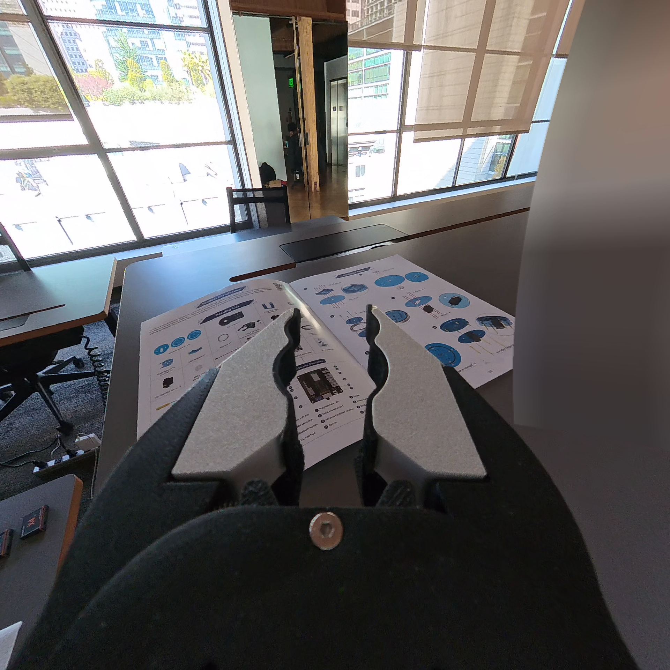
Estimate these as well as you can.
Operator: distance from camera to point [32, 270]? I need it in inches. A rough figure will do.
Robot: It's about 61 in away.
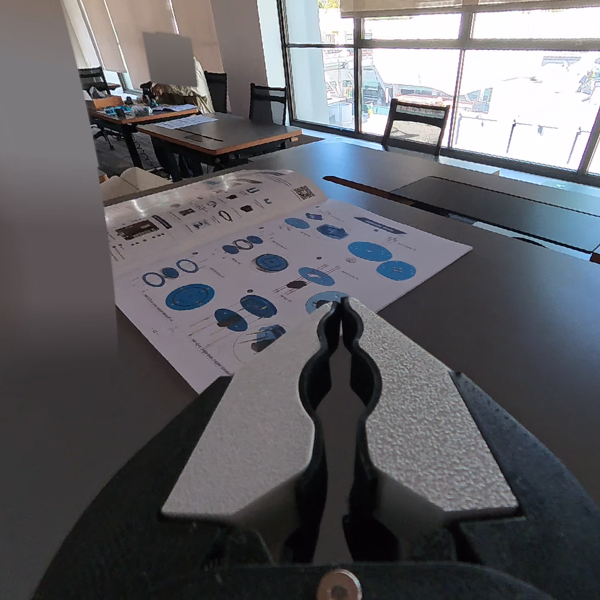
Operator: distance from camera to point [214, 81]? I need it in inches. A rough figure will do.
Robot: It's about 183 in away.
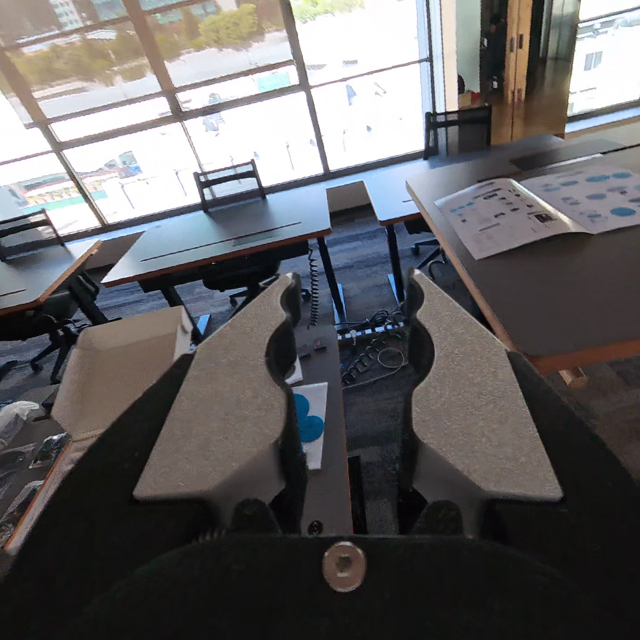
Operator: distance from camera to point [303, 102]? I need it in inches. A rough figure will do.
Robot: It's about 138 in away.
